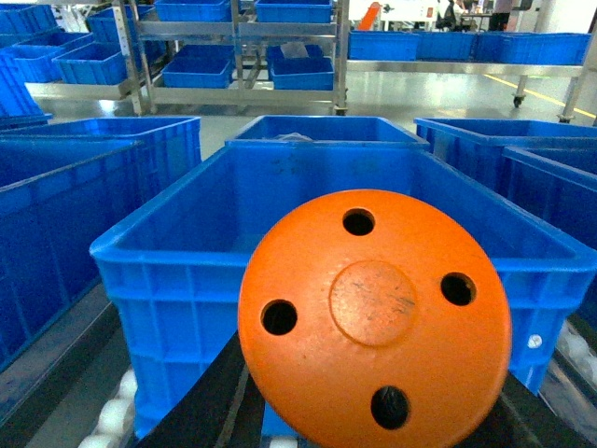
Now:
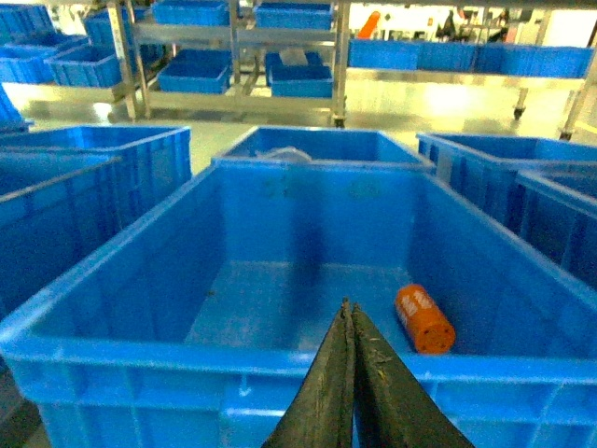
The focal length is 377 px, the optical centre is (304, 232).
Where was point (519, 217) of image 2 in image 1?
[507, 185]
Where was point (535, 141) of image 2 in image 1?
[527, 123]
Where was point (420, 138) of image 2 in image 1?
[418, 123]
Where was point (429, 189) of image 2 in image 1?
[422, 162]
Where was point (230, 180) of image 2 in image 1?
[243, 159]
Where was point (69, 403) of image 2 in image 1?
[145, 299]
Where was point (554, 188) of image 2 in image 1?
[534, 158]
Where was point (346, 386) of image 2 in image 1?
on the gripper
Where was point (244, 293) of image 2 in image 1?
hidden
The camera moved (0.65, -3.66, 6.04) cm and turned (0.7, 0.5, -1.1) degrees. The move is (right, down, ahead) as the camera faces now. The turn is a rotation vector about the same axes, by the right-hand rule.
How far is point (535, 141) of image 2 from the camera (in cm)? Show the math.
Same point in image 1: (527, 123)
Lens distortion: small
Without the rotation = (527, 123) rotated by (-0.7, -0.5, 1.1) degrees = (524, 133)
Parallax in x = 524 - 535 = -11 px
Pixels from centre = 524 - 304 = 220 px
Depth = (focal length · move right - pixels from centre · move ahead) / parallax = (377 · 0.65 - 220 · 6.04) / (-11) = (245.05 - 1328.8) / (-11) = -1083.75 / (-11) = 98.5 cm
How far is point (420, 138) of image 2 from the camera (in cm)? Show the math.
Same point in image 1: (418, 123)
Lens distortion: small
Without the rotation = (418, 123) rotated by (-0.7, -0.5, 1.1) degrees = (416, 130)
Parallax in y = 130 - 138 = -8 px, too small to triangulate
Estimated depth ≈ 97.5 cm
